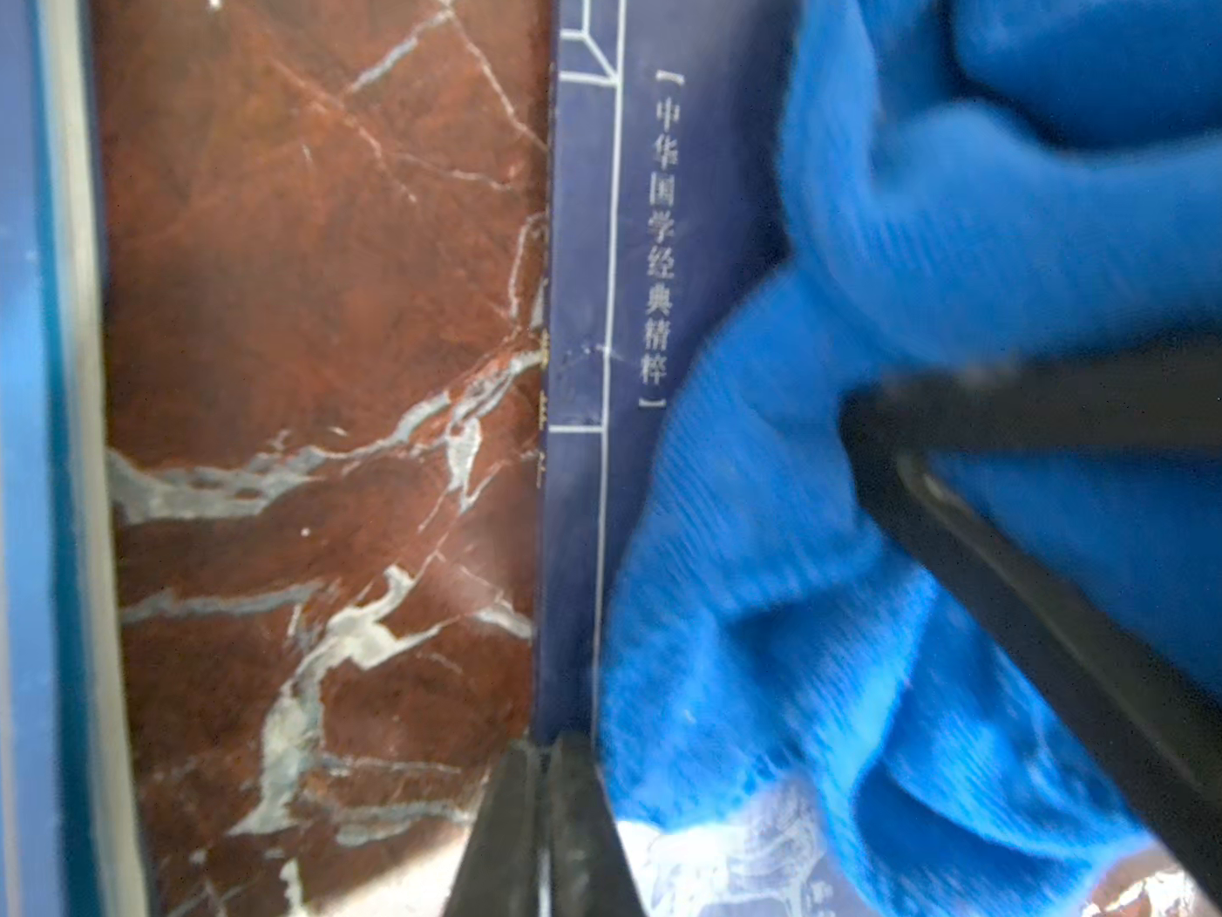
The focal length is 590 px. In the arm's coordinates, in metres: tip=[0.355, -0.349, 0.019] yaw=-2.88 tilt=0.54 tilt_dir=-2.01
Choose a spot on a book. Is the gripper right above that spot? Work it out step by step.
Book: pixel (582, 278)
Going straight down, the gripper lands at: (529, 739)
Error right in the image ≈ 0.009 m
Error up in the image ≈ 0.074 m
Image right, in the arm's axes = (cos(yaw), sin(yaw)) = (cos(-2.88), sin(-2.88)) = (-0.966, -0.259)
Image up, in the arm's axes = (-sin(yaw), cos(yaw)) = (0.259, -0.966)
Move = error right × image right + error up × image up = 0.009 × (-0.966, -0.259) + 0.074 × (0.259, -0.966) = (0.010, -0.074) m
Goal = tip + move = (0.355, -0.349) + (0.010, -0.074) = (0.365, -0.423) m
Distance to move = √(0.010² + (-0.074)²) = 0.075 m
Lined up (within 0.02 m)? 0.075 ≥ 0.02, so no
